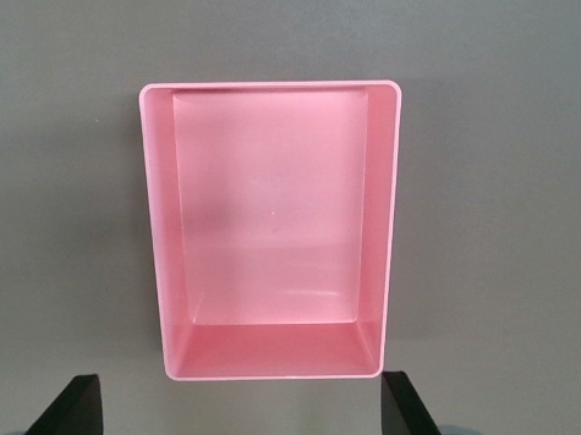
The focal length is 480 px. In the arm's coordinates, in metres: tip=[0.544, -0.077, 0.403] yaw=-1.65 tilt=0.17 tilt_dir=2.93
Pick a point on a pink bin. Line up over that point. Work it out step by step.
Pink bin: at (272, 175)
Going straight down, the gripper lands at: (267, 161)
Error right in the picture ≈ 0.004 m
Error up in the picture ≈ -0.018 m
Picture right, in the arm's axes = (cos(yaw), sin(yaw)) = (cos(-1.65), sin(-1.65)) = (-0.079, -0.997)
Picture up, in the arm's axes = (-sin(yaw), cos(yaw)) = (0.997, -0.079)
Move = error right · picture right + error up · picture up = 0.004 · (-0.079, -0.997) + (-0.018) · (0.997, -0.079) = (-0.018, -0.003) m
Target = tip + move = (0.544, -0.077) + (-0.018, -0.003) = (0.526, -0.080) m
Length of the move = √((-0.018)² + (-0.003)²) = 0.018 m
Lined up before moving (within 0.02 m)? 0.018 < 0.02, so yes
